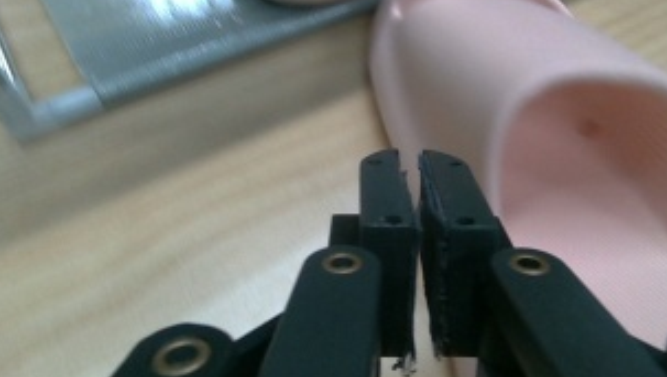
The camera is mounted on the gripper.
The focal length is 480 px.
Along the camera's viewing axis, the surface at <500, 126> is 13.5 cm out.
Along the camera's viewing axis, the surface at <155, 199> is 19.4 cm out.
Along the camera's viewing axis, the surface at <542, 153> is 19.6 cm out.
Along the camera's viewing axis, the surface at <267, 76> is 23.0 cm out.
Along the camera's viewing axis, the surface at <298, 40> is 24.3 cm out.
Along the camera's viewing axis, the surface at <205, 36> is 23.5 cm out.
